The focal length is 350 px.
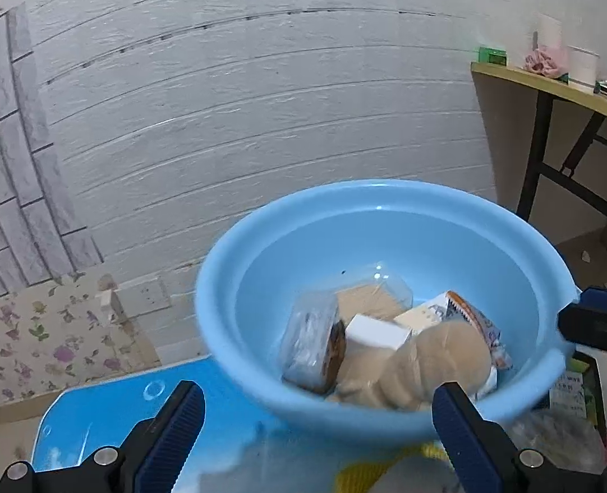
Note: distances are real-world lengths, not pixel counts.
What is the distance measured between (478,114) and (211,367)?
80.0cm

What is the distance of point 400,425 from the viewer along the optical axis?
0.380 feet

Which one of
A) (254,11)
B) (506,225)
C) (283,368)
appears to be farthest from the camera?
(254,11)

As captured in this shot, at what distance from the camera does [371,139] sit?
695 mm

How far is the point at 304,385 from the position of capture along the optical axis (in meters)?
0.18

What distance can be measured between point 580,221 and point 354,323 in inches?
55.73

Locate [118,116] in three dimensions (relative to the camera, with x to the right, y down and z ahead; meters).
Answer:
(-0.329, -0.242, 0.522)

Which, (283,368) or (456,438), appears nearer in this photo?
(456,438)

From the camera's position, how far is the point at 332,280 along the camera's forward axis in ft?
1.01

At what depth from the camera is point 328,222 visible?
1.022ft

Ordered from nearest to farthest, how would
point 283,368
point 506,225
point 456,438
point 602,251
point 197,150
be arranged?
point 456,438 < point 283,368 < point 506,225 < point 197,150 < point 602,251

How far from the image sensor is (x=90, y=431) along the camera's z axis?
219 millimetres

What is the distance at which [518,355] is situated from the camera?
7.23 inches

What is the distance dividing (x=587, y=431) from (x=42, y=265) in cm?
87.7

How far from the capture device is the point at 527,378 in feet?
0.40

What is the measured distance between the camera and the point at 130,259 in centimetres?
66.9

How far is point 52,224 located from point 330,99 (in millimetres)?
607

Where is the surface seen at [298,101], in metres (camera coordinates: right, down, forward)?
(-0.012, -0.277, 0.614)

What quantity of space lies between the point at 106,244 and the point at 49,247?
0.458ft

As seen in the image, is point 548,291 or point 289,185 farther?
point 289,185

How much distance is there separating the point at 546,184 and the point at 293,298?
106.3cm

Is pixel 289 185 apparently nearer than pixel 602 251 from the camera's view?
Yes

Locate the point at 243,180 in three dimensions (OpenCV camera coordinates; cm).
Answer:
(-11.8, -13.1, 66.6)
